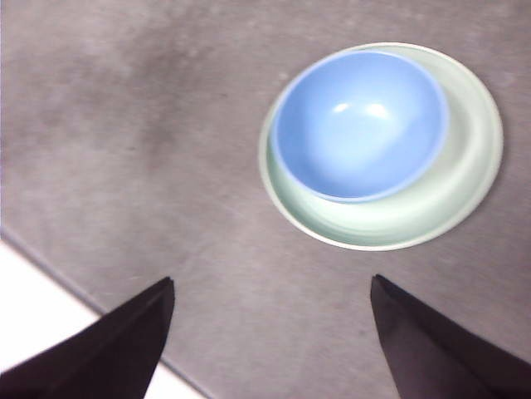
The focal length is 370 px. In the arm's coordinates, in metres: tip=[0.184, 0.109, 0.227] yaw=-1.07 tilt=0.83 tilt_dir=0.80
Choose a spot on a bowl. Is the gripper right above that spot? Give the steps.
Bowl: pixel (360, 120)
Where the gripper would land: (348, 332)
Gap right in the picture ≈ 0.027 m
Gap up in the picture ≈ 0.196 m
Picture right, in the arm's axes = (cos(yaw), sin(yaw)) = (cos(-1.07), sin(-1.07)) = (0.480, -0.877)
Picture up, in the arm's axes = (-sin(yaw), cos(yaw)) = (0.877, 0.480)
Move = gap right × picture right + gap up × picture up = 0.027 × (0.480, -0.877) + 0.196 × (0.877, 0.480) = (0.185, 0.070) m
Goal = tip + move = (0.184, 0.109) + (0.185, 0.070) = (0.369, 0.179) m
Distance to move = √(0.185² + 0.070²) = 0.198 m
Lined up (within 0.02 m)? 0.198 ≥ 0.02, so no
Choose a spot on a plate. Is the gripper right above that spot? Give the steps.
Plate: pixel (404, 219)
Where the gripper would land: (348, 332)
Gap right in the picture ≈ 0.056 m
Gap up in the picture ≈ 0.089 m
Picture right, in the arm's axes = (cos(yaw), sin(yaw)) = (cos(-1.07), sin(-1.07)) = (0.480, -0.877)
Picture up, in the arm's axes = (-sin(yaw), cos(yaw)) = (0.877, 0.480)
Move = gap right × picture right + gap up × picture up = 0.056 × (0.480, -0.877) + 0.089 × (0.877, 0.480) = (0.105, -0.006) m
Goal = tip + move = (0.184, 0.109) + (0.105, -0.006) = (0.289, 0.103) m
Distance to move = √(0.105² + (-0.006)²) = 0.105 m
Lined up (within 0.02 m)? 0.105 ≥ 0.02, so no
